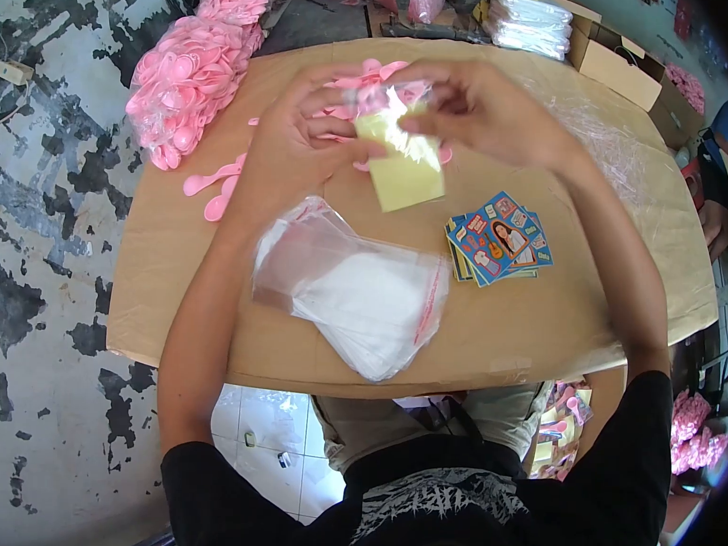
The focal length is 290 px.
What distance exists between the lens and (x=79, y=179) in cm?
54.3

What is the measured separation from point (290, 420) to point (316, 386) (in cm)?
93.9

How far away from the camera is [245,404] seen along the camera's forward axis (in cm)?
103.3

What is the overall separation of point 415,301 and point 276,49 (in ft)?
2.04

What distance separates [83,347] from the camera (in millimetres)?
576

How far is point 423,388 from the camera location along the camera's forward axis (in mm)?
258

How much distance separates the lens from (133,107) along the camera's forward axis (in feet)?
0.91

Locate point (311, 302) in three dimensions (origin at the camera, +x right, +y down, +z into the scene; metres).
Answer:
(-0.049, 0.028, 0.272)

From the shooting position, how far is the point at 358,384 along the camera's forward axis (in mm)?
260

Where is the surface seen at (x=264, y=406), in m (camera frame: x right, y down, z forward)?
(-0.382, 0.538, 1.024)

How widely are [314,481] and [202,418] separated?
1.00 meters

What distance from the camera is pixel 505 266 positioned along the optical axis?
0.811 feet

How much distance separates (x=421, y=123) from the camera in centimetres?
19.6

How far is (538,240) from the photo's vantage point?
0.835 feet

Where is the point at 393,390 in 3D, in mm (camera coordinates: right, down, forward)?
(30, 110, 259)

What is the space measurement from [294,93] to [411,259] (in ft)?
0.58
